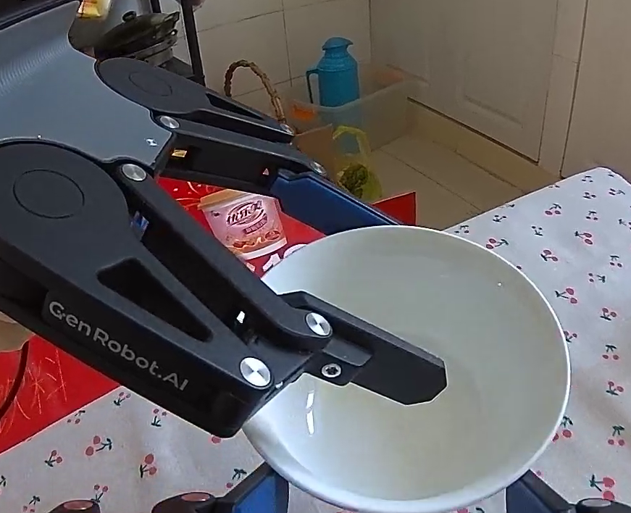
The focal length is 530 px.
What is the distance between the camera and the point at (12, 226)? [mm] approximately 95 millimetres
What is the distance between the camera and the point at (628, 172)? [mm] approximately 1114 millimetres
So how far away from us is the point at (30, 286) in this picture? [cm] approximately 9.6 centimetres
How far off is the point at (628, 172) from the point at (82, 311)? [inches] approximately 51.0 inches
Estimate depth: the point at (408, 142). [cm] approximately 174.1 centimetres
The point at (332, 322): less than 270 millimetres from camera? yes
